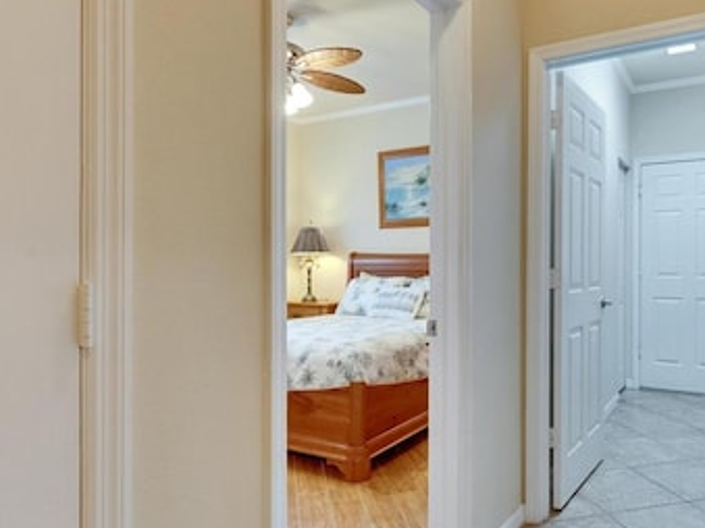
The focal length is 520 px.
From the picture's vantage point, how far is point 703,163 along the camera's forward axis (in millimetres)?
4032

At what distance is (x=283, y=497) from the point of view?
3.78 feet

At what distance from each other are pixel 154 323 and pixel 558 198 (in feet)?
6.32

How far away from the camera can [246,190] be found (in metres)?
1.07

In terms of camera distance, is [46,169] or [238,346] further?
[238,346]

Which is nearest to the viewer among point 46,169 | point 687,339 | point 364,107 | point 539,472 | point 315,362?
point 46,169

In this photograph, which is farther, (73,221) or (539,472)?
(539,472)

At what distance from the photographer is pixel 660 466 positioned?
2735mm

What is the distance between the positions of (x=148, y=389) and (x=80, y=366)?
112 millimetres

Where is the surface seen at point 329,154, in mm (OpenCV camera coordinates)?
(-190, -1205, 5739)

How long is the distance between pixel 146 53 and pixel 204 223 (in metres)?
0.30

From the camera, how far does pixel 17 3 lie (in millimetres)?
781

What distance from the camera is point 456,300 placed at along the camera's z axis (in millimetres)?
1758

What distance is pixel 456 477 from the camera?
1.79 m

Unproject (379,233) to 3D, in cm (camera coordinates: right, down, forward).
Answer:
(33, -32, 539)

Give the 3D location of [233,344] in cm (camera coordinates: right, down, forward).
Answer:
(-22, 15, 105)

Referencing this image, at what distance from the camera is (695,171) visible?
408 centimetres

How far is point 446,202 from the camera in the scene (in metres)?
1.76

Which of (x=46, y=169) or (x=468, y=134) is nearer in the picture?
(x=46, y=169)

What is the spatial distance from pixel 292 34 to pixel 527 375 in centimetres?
294

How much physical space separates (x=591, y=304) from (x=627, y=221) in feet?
7.07

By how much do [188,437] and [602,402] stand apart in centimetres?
268

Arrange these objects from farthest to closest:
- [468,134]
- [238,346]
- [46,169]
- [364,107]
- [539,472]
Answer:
1. [364,107]
2. [539,472]
3. [468,134]
4. [238,346]
5. [46,169]
